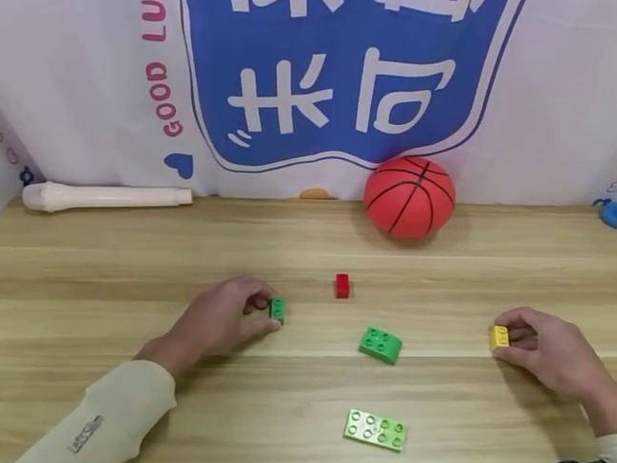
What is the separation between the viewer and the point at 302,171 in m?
0.69

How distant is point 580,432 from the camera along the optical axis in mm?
504

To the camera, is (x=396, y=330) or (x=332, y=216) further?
(x=332, y=216)

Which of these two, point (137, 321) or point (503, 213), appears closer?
point (137, 321)

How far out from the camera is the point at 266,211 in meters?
0.72

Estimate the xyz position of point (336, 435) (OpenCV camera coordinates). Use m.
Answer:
(0.030, 0.243, 0.487)

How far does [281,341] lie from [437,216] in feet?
0.91

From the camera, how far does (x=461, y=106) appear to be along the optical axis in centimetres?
60.6

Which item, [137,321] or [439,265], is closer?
[137,321]

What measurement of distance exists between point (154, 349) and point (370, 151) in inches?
16.03

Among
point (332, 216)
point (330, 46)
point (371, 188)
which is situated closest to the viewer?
point (330, 46)

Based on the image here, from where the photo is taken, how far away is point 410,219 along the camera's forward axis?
610mm

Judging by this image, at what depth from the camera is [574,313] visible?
599 millimetres

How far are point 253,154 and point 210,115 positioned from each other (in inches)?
3.26

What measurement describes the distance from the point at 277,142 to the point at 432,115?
0.21 metres

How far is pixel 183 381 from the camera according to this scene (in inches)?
20.62

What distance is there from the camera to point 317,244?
0.67m

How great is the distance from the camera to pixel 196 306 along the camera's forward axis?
1.707ft

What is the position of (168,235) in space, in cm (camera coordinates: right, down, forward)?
(-20.1, 0.6, 66.1)

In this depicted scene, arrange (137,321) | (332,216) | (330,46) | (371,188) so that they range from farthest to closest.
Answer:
(332,216) → (371,188) → (137,321) → (330,46)

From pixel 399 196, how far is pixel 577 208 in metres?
0.37

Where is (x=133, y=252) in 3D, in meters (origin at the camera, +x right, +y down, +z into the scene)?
(-0.238, 0.032, 0.628)

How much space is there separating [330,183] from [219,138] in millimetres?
190
